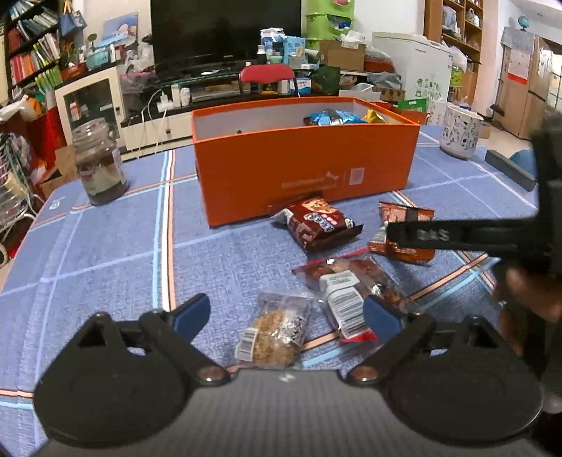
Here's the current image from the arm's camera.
How far off is the dark red cookie packet at (x=317, y=224) from whoever took this picture? It may not be in the frame, in which case answer "None". 253 millimeters
What is the distance between the white patterned cup at (x=459, y=132) and point (x=155, y=147), measured point to point? It may not be in the frame, in which case answer "None". 1511 millimeters
At which pixel can you see the orange box, and how far away, in mm? It may not be in the frame, in which case answer "None". (x=301, y=165), 279 millimeters
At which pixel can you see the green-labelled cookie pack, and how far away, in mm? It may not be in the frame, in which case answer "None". None
